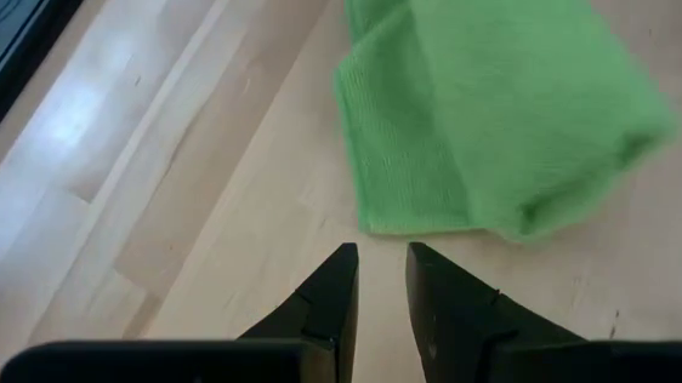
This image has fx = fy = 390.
The spot at pixel [166, 188] and the spot at pixel [618, 204] differ in depth, and the closer of them is the spot at pixel [618, 204].
The scene depth at the spot at pixel [308, 144] is 223 mm.
Of the pair the spot at pixel [125, 19] and the spot at pixel [322, 321], the one farther out is the spot at pixel [125, 19].
The camera sees the spot at pixel [664, 0] at a depth of 193 mm.
As the crow flies, the spot at pixel [664, 0] to the spot at pixel [618, 204] is 110 mm.
The 3D distance between the spot at pixel [125, 19] and the spot at pixel [308, 144] comes to 213 mm.
